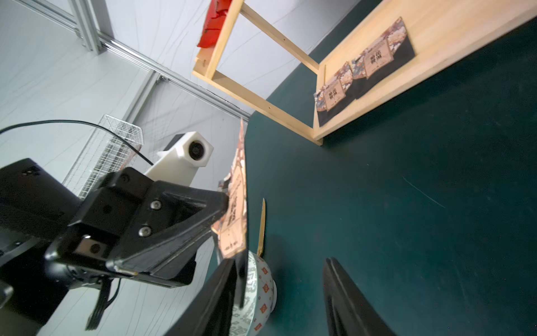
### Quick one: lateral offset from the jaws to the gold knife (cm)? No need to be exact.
3 cm left

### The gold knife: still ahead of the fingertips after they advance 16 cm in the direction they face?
Yes

